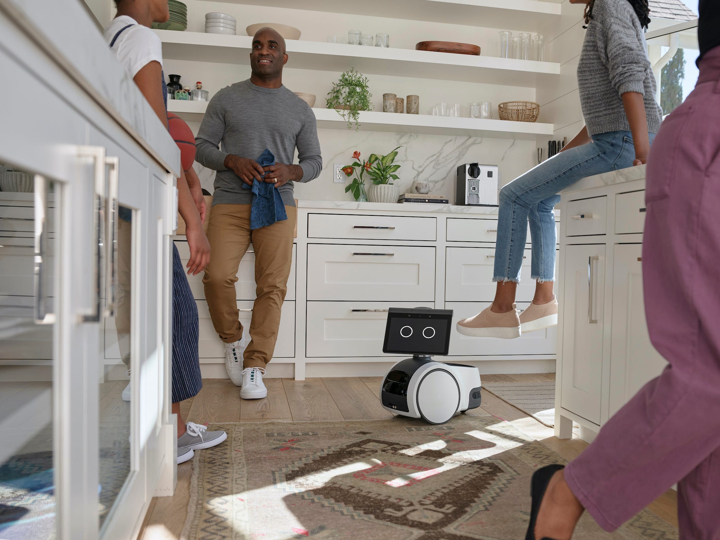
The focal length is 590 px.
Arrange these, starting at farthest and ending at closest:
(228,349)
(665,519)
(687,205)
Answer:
(228,349)
(665,519)
(687,205)

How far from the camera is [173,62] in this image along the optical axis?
3529 mm

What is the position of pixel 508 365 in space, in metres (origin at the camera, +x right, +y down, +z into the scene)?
(0.84, 0.54, 3.34)

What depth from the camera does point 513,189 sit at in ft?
7.02

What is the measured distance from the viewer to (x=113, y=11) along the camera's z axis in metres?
3.59

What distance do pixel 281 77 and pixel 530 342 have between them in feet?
6.99

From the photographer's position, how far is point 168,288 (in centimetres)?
134

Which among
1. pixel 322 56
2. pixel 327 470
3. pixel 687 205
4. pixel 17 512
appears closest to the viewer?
pixel 17 512

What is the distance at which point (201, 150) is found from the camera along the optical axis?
2834mm

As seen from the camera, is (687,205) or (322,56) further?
(322,56)

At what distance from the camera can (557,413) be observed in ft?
6.74

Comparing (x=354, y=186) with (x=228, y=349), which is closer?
(x=228, y=349)

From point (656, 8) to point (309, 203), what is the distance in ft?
7.07

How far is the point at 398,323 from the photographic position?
230cm

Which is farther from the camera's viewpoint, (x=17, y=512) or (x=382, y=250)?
(x=382, y=250)

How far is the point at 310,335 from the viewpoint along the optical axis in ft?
9.97

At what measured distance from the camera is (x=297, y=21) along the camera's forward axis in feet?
12.0

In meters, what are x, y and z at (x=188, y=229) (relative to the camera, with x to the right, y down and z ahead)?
(-0.44, -0.10, 1.53)

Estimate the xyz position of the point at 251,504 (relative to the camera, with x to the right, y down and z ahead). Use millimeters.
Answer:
(-262, 564, 1424)

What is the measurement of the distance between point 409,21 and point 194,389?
301cm

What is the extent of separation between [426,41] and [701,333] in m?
3.13

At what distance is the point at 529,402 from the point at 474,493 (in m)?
1.17

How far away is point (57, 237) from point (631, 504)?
0.85 metres
